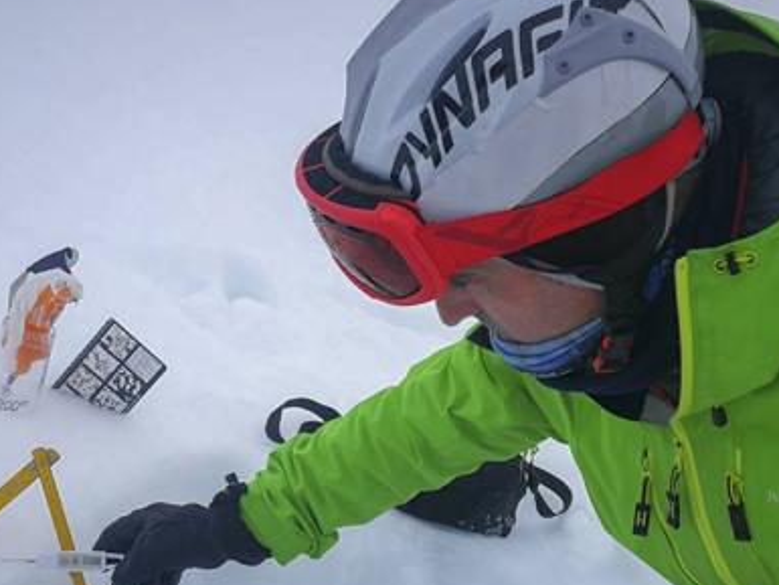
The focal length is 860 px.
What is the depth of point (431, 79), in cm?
63.6
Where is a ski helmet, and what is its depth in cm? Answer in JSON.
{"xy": [510, 108], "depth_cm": 62.8}
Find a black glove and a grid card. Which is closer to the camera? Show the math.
Black glove: pixel (177, 545), depth ≈ 93.1 cm
Grid card: pixel (112, 369), depth ≈ 116.7 cm
Comparison: 93.1 < 116.7
Answer: black glove
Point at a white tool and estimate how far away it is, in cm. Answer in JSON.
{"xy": [73, 561], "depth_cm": 90.2}
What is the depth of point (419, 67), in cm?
64.0
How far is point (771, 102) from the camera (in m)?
0.711
